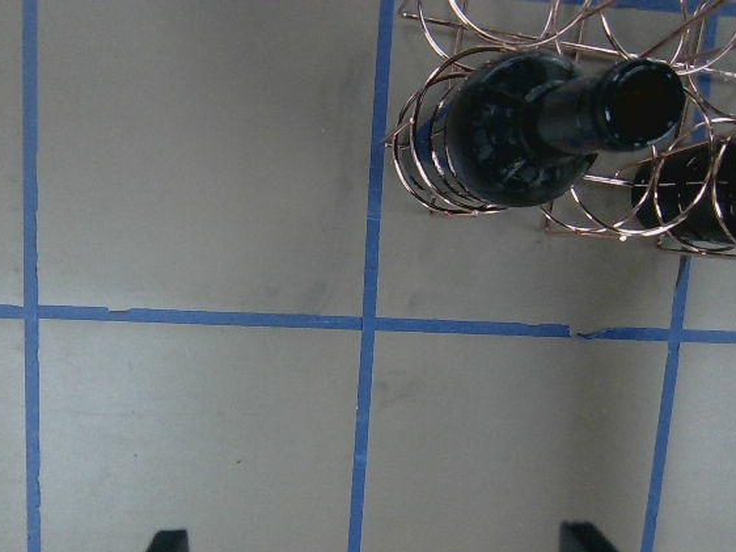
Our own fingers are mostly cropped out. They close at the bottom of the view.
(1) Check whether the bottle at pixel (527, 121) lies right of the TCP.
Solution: yes
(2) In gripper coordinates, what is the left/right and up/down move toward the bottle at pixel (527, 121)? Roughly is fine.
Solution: 7 centimetres right, then 13 centimetres up.
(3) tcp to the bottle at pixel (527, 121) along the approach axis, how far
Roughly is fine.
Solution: Approx. 10 centimetres.
